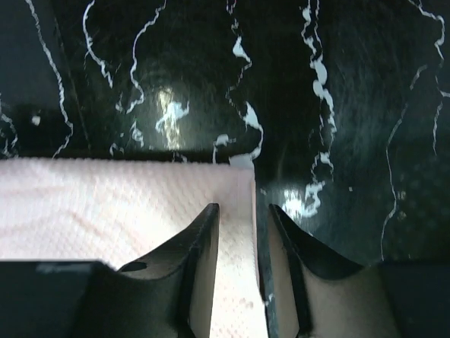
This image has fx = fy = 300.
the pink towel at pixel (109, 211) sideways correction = left 0.08 m
